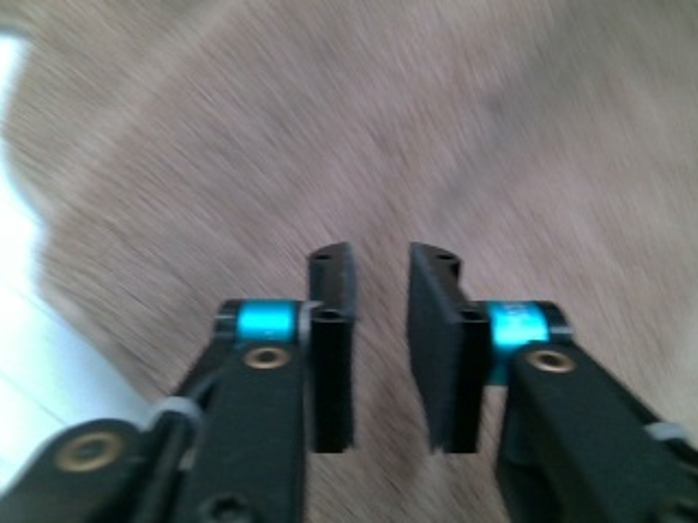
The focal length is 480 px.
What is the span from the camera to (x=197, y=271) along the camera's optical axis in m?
0.120

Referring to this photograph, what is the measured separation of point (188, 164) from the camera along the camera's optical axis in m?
0.129

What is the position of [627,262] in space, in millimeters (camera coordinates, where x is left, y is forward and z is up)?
(-84, 146, 0)

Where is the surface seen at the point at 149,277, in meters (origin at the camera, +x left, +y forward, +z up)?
(0.050, 0.116, -0.004)

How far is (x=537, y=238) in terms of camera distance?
146 mm

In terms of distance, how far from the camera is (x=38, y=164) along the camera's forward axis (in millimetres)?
157

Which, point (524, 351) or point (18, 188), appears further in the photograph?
point (18, 188)

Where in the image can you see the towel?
(417, 131)

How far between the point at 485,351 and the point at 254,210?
76mm

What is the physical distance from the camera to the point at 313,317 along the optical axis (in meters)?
0.076

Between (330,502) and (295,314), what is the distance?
46 millimetres

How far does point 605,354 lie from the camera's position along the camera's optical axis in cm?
12.7

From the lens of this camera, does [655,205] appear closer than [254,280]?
No

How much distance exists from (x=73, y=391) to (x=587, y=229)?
15.6 cm

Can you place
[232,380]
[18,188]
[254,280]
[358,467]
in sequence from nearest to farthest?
[232,380]
[358,467]
[254,280]
[18,188]

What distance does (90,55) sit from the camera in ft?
0.569

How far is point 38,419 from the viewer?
0.121 m

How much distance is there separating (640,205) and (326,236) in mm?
111
